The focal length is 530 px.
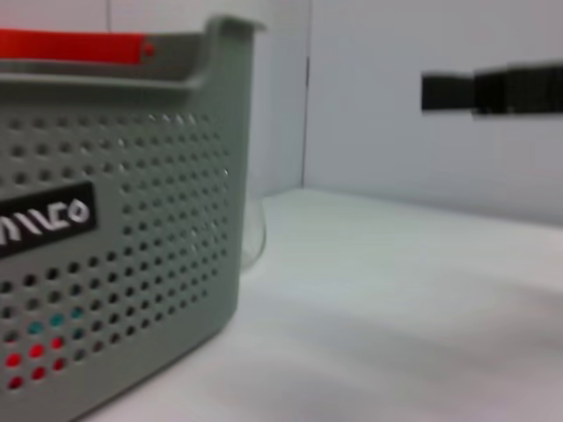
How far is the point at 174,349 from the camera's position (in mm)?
304

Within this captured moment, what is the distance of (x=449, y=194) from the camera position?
2.536 feet

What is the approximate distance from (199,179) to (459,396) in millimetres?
188

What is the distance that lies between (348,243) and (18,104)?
425 millimetres

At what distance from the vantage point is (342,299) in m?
0.427

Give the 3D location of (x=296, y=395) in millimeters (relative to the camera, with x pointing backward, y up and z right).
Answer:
(-292, -98, 11)

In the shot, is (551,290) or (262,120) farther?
(262,120)

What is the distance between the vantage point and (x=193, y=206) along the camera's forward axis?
0.971 ft

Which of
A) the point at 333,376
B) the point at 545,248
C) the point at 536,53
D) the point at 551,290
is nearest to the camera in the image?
the point at 333,376

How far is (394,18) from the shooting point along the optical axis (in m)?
0.758

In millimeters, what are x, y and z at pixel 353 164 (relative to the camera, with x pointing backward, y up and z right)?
(-837, 78, 121)

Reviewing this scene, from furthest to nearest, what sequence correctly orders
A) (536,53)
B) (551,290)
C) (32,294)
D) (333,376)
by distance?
(536,53)
(551,290)
(333,376)
(32,294)

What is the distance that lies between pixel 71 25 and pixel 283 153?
1.308 feet

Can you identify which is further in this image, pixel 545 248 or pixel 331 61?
pixel 331 61

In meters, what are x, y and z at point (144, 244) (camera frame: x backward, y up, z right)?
(-0.268, -0.015, -0.065)

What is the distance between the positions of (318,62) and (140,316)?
2.110 ft

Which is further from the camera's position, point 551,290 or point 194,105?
point 551,290

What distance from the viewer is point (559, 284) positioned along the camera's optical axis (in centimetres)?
48.6

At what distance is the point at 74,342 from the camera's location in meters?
0.239

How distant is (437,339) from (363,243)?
8.60 inches

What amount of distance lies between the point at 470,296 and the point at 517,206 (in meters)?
0.339

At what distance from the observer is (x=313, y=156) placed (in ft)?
2.851

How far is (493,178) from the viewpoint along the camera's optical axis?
2.425 ft
